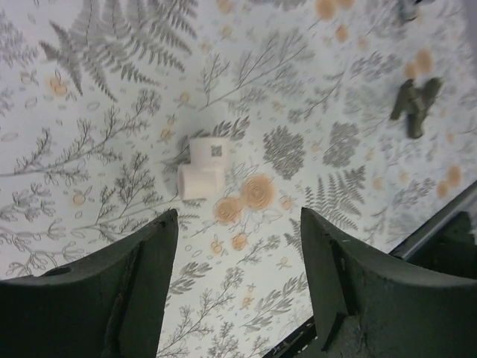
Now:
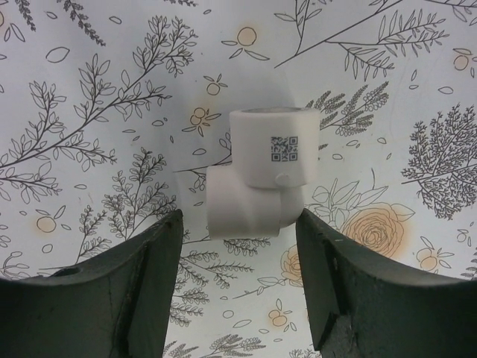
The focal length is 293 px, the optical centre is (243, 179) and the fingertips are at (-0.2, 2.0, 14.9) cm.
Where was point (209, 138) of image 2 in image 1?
[170, 145]
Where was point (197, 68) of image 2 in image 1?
[163, 112]
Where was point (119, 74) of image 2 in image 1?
[124, 115]
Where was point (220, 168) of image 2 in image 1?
[187, 164]
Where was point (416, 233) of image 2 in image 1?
[276, 189]
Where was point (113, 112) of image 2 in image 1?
[121, 134]
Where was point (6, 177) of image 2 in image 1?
[57, 172]
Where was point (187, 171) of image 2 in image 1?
[160, 162]
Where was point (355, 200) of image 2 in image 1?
[244, 172]
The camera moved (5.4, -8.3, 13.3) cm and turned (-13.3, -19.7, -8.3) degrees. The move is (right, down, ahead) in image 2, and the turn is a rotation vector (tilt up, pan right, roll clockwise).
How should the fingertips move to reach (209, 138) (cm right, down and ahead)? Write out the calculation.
In image 1: (170, 145)
Lens distortion: small
Corrected for the turn = (170, 145) rotated by (13.3, 19.7, 8.3) degrees = (282, 71)
Shift in x = 282 - 209 = 73 px
Pixels from centre = 282 - 243 = 39 px
Depth = (focal length * move right - pixels from centre * move ahead) / shift = (293 * 5.4 - 39 * 13.3) / 73 = (1582.2 - 518.7) / 73 = 1063.5 / 73 = 14.6 cm
Right of the camera = (x - centre x) * depth / focal length = (209 - 243) * 14.6 / 293 = -1.7 cm
Down from the camera = (y - centre y) * depth / focal length = (138 - 179) * 14.6 / 293 = -2.0 cm
From the fingertips = (right, down, depth) - fingertips = (-1.7, -2.0, 14.6) - (-0.2, 2.0, 14.9) = (-1.5, -4.0, -0.3) cm
If I closed now, would that point be between the fingertips? no
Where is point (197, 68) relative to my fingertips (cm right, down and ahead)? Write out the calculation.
In image 1: (163, 112)
Lens distortion: small
Corrected for the turn = (163, 112) rotated by (13.3, 19.7, 8.3) degrees = (280, 33)
Shift in x = 280 - 197 = 83 px
Pixels from centre = 280 - 243 = 37 px
Depth = (focal length * move right - pixels from centre * move ahead) / shift = (293 * 5.4 - 37 * 13.3) / 83 = (1582.2 - 492.1) / 83 = 1090.1 / 83 = 13.1 cm
Right of the camera = (x - centre x) * depth / focal length = (197 - 243) * 13.1 / 293 = -2.1 cm
Down from the camera = (y - centre y) * depth / focal length = (68 - 179) * 13.1 / 293 = -5.0 cm
From the fingertips = (right, down, depth) - fingertips = (-2.1, -5.0, 13.1) - (-0.2, 2.0, 14.9) = (-1.9, -7.0, -1.8) cm
If I closed now, would that point be between the fingertips? no
